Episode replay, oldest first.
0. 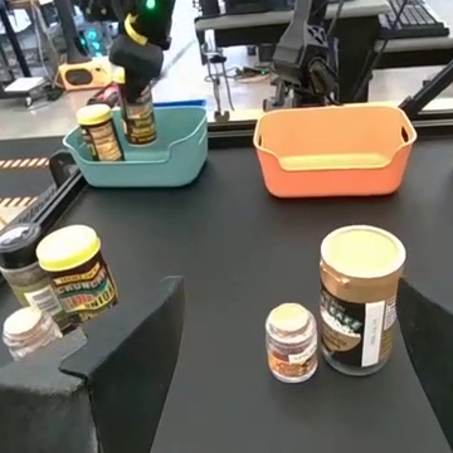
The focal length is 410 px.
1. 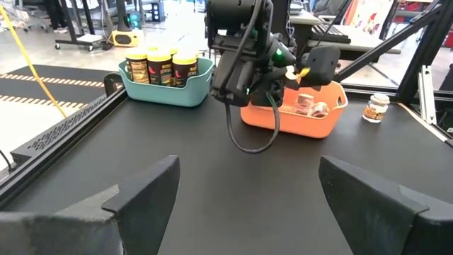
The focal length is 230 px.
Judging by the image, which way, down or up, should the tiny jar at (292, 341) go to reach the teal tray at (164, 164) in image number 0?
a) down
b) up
b
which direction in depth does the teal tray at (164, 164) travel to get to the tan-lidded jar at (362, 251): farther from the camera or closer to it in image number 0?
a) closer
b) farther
a
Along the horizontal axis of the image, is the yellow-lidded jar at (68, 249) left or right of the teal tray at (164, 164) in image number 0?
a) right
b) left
b
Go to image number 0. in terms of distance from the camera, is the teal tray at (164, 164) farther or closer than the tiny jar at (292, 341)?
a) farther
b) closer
a
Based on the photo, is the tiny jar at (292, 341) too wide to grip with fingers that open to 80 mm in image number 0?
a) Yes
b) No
b
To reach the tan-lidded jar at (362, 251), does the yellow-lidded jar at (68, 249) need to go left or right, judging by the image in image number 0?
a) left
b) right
b
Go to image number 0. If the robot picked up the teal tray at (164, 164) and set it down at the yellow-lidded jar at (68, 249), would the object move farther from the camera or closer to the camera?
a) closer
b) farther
a
